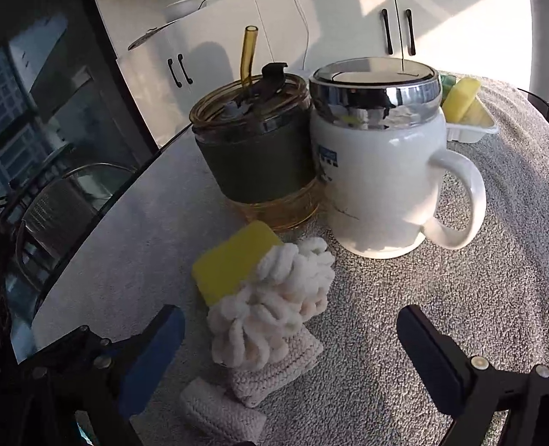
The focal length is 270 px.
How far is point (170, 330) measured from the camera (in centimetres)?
9.5

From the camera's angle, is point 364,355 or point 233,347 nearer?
point 233,347

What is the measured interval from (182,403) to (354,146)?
0.559 feet

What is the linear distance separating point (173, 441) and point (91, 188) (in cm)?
223.6

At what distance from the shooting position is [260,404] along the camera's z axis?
12.7 centimetres

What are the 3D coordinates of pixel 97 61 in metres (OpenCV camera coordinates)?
(-0.839, -0.760, 0.848)

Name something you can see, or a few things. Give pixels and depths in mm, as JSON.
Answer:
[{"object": "yellow sponge", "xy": [232, 265], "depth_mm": 174}]

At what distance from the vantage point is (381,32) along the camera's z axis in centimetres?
51.0

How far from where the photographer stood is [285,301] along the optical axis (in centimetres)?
10.5

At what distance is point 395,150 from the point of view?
0.116 m

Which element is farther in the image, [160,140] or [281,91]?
[160,140]

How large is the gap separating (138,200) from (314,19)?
0.638m

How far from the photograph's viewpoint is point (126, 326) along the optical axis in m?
0.192

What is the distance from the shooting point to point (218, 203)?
0.904ft

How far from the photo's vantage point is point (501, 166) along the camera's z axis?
19.9cm

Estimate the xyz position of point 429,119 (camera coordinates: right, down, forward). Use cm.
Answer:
(7.8, -5.4, 11.0)

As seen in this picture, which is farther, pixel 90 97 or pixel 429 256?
pixel 90 97

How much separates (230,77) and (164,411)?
92.1 cm
